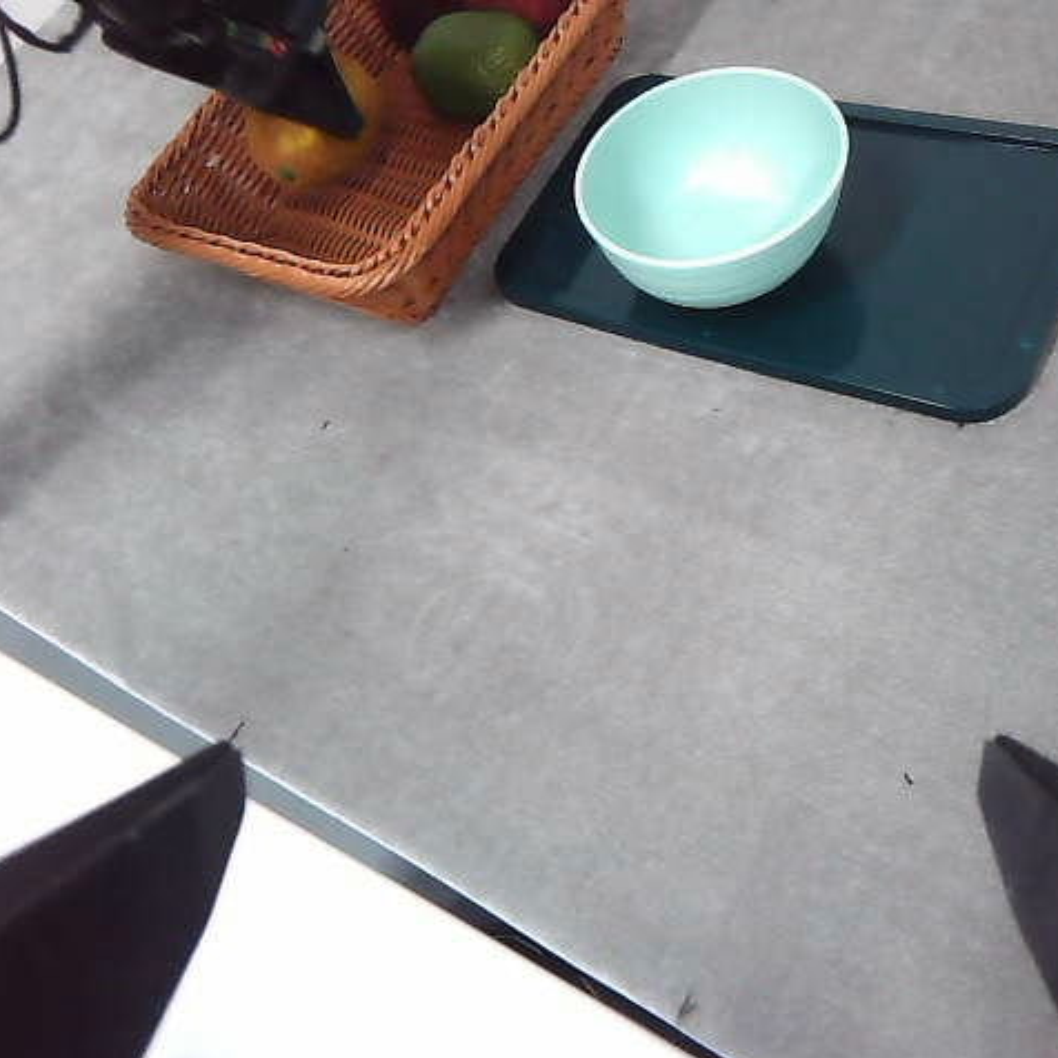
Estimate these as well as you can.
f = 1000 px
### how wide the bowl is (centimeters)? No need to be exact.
12 cm

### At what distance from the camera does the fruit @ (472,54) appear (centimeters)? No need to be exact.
52 cm

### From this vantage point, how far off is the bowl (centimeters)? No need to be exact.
49 cm

